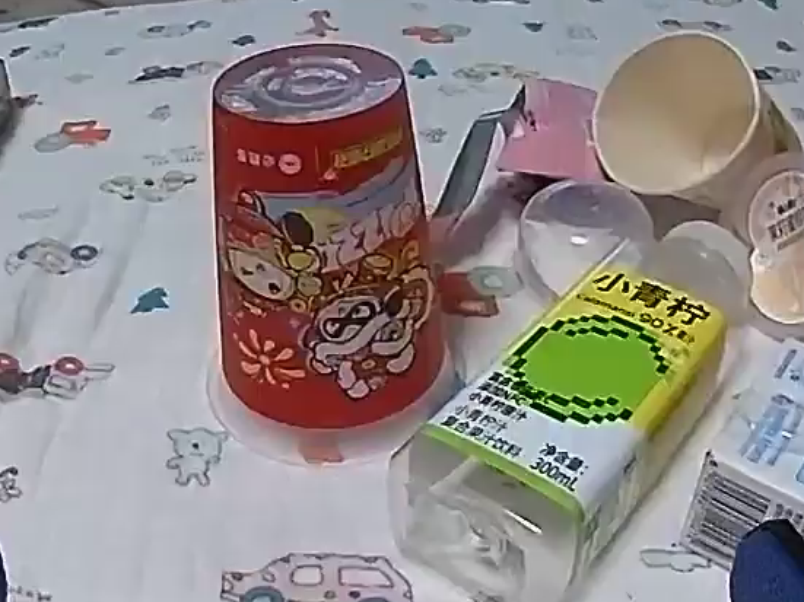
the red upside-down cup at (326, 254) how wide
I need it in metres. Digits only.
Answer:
0.065
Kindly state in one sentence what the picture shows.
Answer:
The picture shows cups, a bottle and other packaging on a white cloth patterned with cartoon drawings.
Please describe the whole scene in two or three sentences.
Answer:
Several pieces of packaging rest on a white cloth printed with small cartoon vehicles and animals. A red cup with cartoon artwork stands upside down, and a clear bottle with a green, yellow and white label lies on its side nearby. Behind and beside them are an open, cream-lined paper cup, a pink item, clear plastic pieces and a white box with a barcode.
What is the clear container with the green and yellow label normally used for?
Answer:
Holding a juice drink.
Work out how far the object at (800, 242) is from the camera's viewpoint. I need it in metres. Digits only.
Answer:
0.309
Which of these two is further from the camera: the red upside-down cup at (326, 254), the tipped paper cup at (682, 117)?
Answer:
tipped paper cup
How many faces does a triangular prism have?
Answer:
A triangular prism has five faces.
